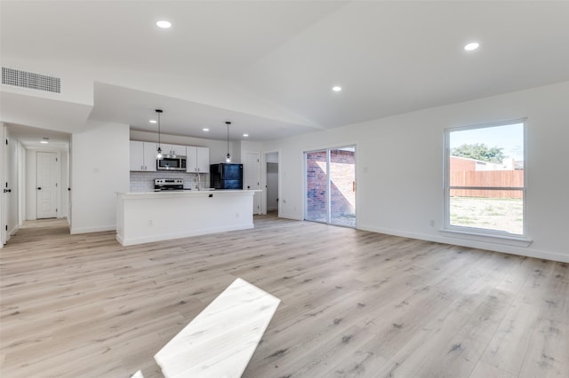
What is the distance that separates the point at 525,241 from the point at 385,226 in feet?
7.53

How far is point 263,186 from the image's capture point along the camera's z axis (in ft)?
29.5

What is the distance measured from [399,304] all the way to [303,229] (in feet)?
12.4

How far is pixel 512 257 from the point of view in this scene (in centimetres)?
391

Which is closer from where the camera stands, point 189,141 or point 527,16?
point 527,16

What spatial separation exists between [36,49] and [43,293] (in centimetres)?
278

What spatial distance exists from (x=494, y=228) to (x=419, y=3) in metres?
3.78

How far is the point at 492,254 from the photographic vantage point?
4102mm

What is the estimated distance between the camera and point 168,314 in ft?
7.38

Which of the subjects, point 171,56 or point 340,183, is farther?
point 340,183

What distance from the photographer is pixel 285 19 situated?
9.32 ft

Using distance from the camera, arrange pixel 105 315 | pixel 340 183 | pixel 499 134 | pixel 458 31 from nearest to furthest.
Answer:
pixel 105 315 → pixel 458 31 → pixel 499 134 → pixel 340 183

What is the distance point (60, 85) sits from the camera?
11.2 feet

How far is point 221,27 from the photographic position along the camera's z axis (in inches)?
114

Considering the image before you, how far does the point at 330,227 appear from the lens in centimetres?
640

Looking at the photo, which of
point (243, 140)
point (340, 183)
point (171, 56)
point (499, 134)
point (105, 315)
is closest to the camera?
point (105, 315)

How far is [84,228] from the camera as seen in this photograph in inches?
230

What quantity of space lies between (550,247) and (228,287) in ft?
15.2

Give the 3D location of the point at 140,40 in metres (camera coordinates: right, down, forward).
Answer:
(-1.71, -1.76, 3.05)

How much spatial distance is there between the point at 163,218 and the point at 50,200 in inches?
242

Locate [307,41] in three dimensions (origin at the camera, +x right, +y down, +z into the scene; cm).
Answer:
(29, -191, 333)

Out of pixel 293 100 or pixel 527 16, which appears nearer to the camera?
pixel 527 16

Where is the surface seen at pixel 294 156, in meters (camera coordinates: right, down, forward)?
(0.31, -0.98, 7.76)
